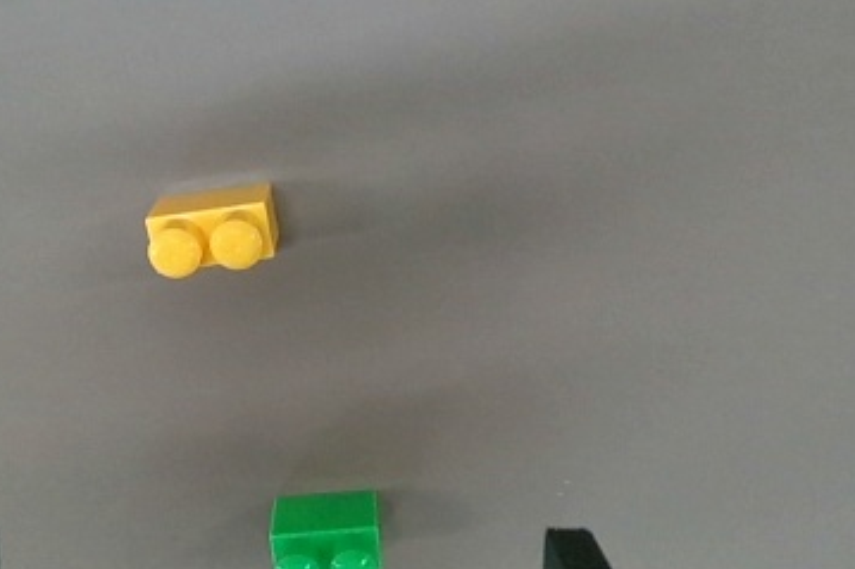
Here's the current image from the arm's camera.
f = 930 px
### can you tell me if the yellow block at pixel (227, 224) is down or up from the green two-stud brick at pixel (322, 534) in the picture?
up

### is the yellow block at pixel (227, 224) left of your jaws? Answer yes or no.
yes

